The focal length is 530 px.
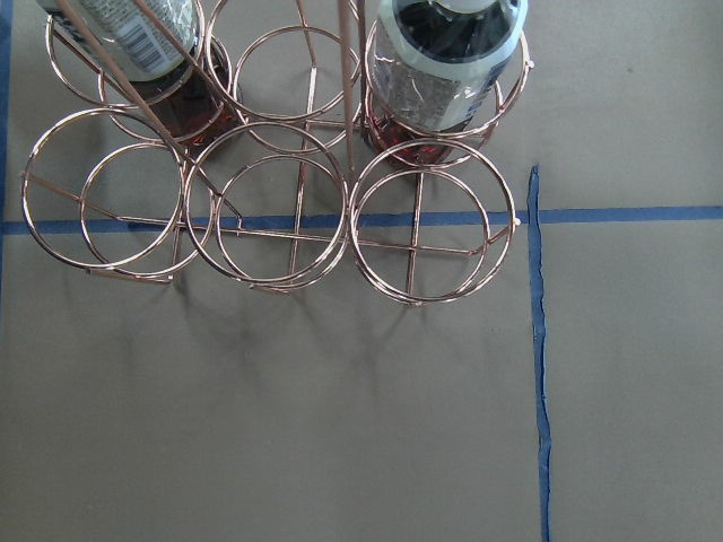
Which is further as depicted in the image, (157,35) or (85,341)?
(85,341)

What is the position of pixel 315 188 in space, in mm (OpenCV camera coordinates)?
(-34, -64, 391)

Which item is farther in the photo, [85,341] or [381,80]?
[85,341]

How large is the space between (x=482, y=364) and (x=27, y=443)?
33.4cm

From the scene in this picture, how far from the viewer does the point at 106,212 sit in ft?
1.267

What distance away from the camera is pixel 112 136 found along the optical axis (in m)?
0.397

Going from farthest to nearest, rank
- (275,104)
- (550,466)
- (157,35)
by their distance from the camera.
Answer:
(275,104) → (550,466) → (157,35)

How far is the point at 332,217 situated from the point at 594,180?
0.642 feet

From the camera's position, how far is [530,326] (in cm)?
38.0

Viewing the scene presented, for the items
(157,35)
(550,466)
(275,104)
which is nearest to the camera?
(157,35)

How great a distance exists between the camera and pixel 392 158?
0.364 meters

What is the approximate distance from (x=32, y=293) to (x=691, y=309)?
48.3 centimetres

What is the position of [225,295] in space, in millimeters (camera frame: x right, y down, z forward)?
(-100, 16, 385)

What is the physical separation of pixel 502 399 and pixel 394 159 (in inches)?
7.33

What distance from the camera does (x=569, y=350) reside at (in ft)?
1.241

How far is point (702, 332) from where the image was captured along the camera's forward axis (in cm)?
37.8

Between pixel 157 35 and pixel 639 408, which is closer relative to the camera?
pixel 157 35

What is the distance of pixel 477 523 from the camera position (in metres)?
0.369

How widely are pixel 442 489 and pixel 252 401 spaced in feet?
0.488

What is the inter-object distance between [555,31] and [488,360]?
25.4 cm

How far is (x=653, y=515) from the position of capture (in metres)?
0.368

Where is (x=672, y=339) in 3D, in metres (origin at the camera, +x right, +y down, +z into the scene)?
(0.224, 0.047, 0.378)

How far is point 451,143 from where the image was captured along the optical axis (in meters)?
0.275
